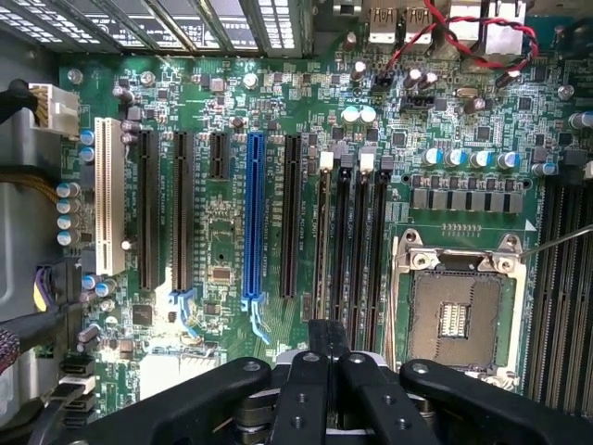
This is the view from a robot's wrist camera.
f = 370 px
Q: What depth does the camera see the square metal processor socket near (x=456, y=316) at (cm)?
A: About 20.5 cm.
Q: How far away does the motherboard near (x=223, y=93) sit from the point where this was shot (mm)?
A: Its depth is about 199 mm.
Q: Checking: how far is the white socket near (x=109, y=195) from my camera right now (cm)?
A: Approximately 19.3 cm.
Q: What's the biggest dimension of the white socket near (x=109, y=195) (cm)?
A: I'd guess 8.4 cm.
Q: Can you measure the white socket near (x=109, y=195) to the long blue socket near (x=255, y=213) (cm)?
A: That's roughly 7.8 cm.
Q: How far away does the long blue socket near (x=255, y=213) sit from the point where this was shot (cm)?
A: Roughly 19.9 cm from the viewpoint.
